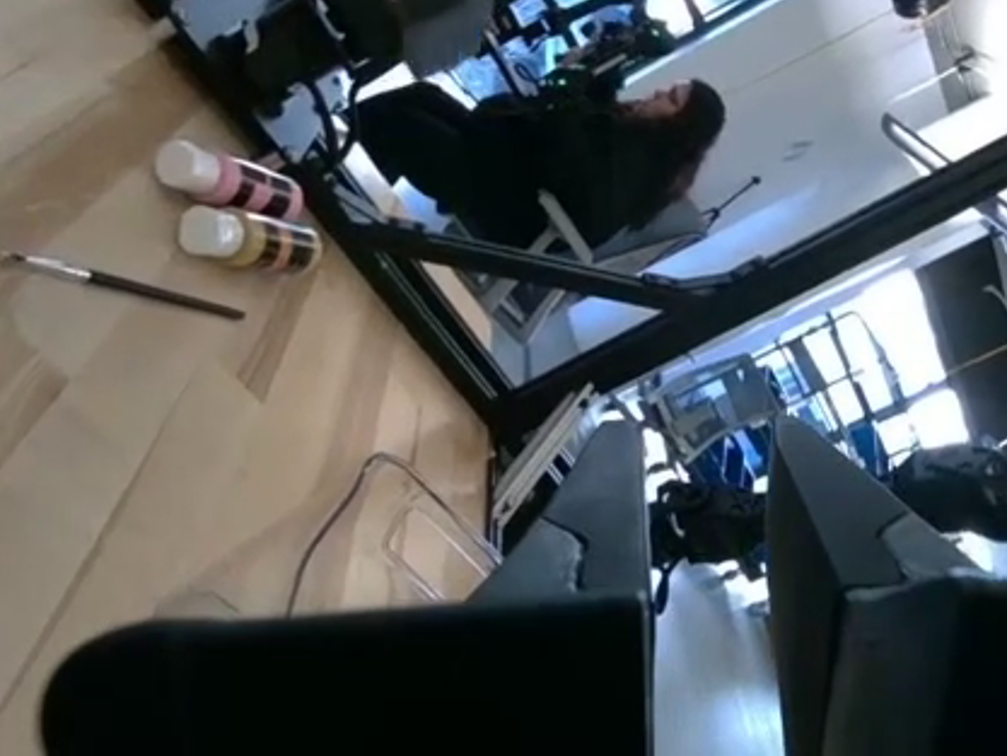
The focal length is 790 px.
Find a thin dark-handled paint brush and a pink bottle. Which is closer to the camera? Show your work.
Thin dark-handled paint brush: at (92, 276), depth ≈ 36.3 cm
Pink bottle: at (220, 179), depth ≈ 45.5 cm
Compare the depths: 36.3 < 45.5
Answer: thin dark-handled paint brush
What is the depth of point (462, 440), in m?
0.674
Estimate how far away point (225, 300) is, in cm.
45.3
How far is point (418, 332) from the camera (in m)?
0.684
